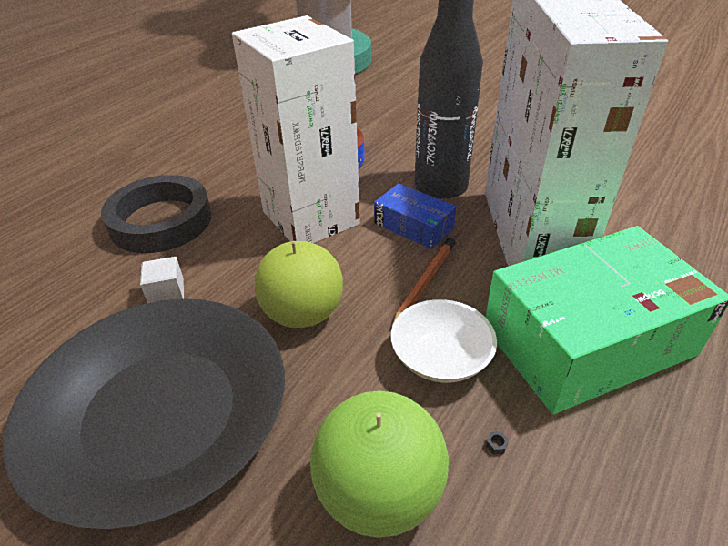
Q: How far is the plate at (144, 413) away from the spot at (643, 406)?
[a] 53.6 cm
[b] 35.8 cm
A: [b]
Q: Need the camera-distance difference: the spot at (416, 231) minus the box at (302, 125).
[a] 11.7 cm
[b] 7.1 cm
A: [b]
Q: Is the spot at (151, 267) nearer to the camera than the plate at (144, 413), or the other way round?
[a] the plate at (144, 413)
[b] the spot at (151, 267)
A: [a]
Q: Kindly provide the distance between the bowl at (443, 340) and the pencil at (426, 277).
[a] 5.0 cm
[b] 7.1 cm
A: [b]
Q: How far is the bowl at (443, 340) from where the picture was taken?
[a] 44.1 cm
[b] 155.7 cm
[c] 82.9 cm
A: [a]
